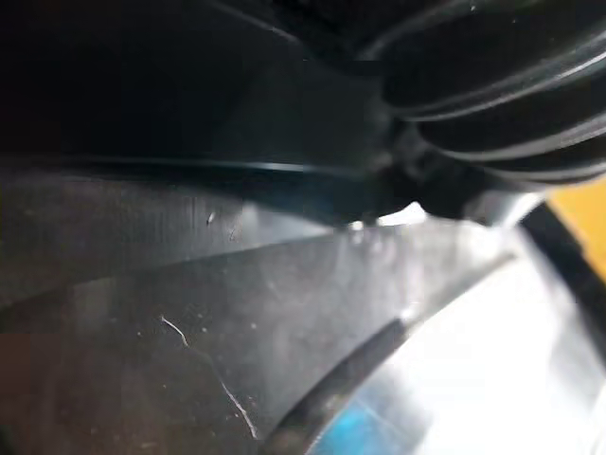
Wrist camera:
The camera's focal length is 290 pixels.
Please tell me the depth of the spot at (115, 385) as seen from the camera.
Answer:
roughly 7.2 cm
please estimate depth for the spot at (96, 402)
Answer:
roughly 7.1 cm
How far into the scene is the spot at (46, 183), counting from the camera?
Answer:
roughly 6.8 cm
